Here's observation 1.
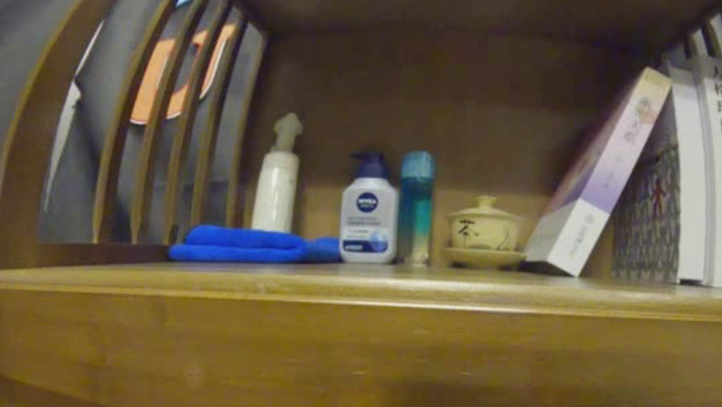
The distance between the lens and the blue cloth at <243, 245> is 39.1 centimeters.
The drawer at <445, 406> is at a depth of 12.8 centimeters.
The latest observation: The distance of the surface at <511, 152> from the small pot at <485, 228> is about 15.1 centimeters.
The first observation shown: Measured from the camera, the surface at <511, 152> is 50.3 centimeters away.
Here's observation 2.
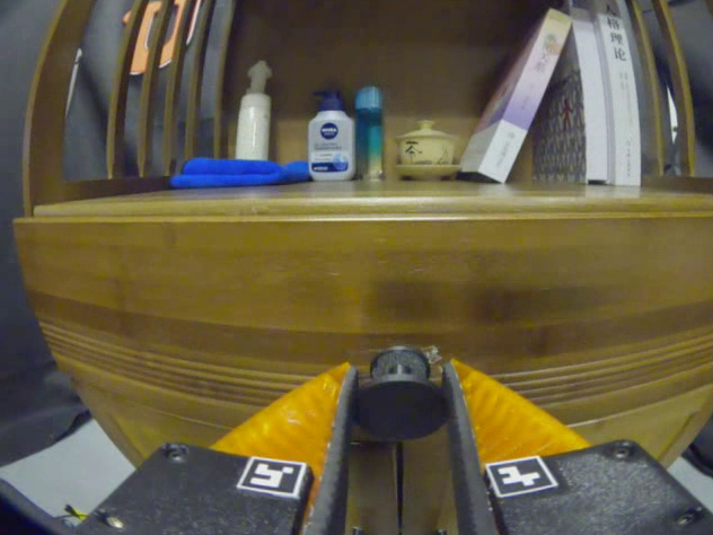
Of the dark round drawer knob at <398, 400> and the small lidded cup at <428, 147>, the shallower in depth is the dark round drawer knob.
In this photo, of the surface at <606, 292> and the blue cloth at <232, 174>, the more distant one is the blue cloth at <232, 174>.
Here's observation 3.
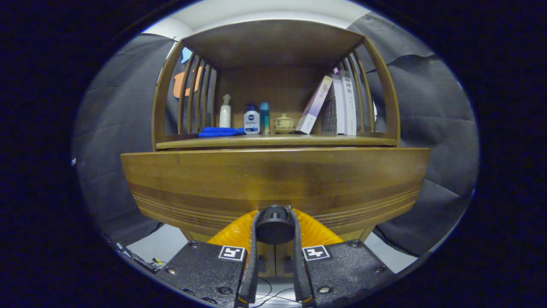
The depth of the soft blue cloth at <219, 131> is 42.2 centimeters.
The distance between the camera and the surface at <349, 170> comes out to 14.4 centimeters.
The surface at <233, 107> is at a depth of 54.4 centimeters.
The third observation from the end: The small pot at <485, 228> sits 41.0 centimeters from the camera.
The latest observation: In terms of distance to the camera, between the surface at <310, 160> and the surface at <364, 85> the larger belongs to the surface at <364, 85>.
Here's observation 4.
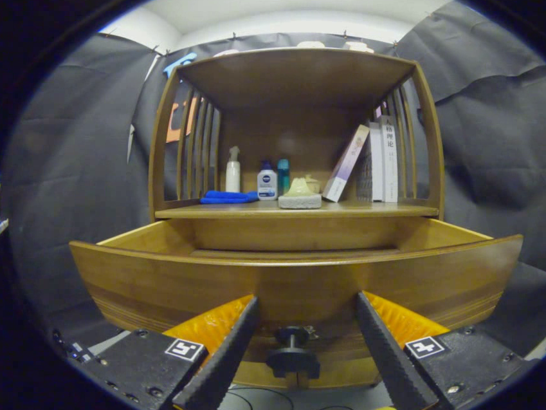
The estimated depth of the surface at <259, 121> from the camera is 67.2 centimeters.
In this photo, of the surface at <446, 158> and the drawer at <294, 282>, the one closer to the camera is the drawer at <294, 282>.
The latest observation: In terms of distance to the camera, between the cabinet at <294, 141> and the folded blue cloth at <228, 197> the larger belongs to the cabinet.
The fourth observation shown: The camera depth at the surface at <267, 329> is 14.2 centimeters.
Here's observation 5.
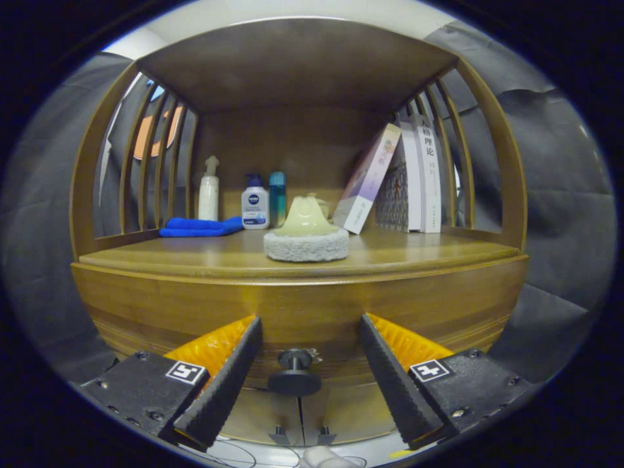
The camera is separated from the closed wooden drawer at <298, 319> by 13.6 centimeters.
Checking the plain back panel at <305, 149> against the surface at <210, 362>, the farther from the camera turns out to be the plain back panel at <305, 149>.
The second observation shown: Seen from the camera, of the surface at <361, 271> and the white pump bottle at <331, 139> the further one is the white pump bottle at <331, 139>.
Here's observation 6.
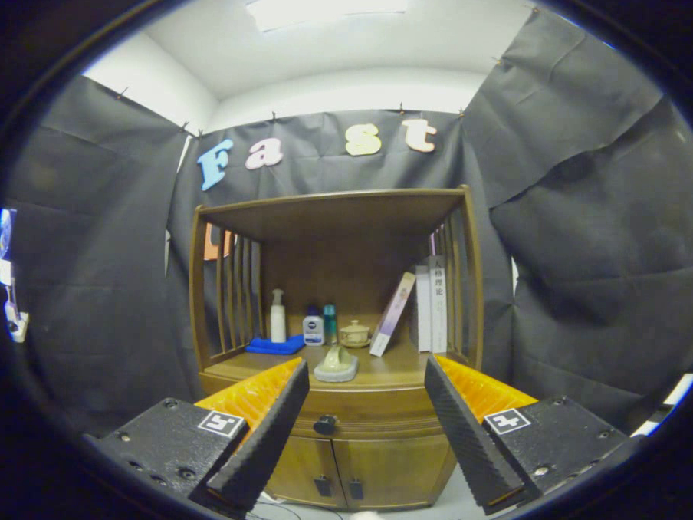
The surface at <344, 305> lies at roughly 75.2 centimeters from the camera.
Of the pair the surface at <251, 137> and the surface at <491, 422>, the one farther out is the surface at <251, 137>.
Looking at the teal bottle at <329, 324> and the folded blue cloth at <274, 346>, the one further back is the teal bottle.
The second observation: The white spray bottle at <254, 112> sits 44.0 centimeters from the camera.
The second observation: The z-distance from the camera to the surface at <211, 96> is 45.1 centimeters.
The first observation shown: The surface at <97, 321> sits 16.1 centimeters from the camera.
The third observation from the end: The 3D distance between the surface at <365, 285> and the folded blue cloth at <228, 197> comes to 47.3 centimeters.
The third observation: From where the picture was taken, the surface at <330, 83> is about 36.5 centimeters away.
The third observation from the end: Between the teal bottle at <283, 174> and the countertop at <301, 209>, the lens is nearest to the countertop.
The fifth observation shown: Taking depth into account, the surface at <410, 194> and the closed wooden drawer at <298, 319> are 30.9 centimeters apart.
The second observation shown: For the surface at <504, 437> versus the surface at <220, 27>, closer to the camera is the surface at <504, 437>.
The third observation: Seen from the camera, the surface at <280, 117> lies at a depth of 49.0 centimeters.
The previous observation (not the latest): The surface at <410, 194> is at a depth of 33.5 centimeters.
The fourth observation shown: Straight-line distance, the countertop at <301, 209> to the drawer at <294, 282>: 21.4 centimeters.
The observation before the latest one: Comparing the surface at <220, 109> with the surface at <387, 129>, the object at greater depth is the surface at <220, 109>.
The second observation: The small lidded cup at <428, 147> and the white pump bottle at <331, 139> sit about 13.0 centimeters from each other.
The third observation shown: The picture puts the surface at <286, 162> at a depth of 14.1 centimeters.
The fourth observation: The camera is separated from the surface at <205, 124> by 58.7 centimeters.
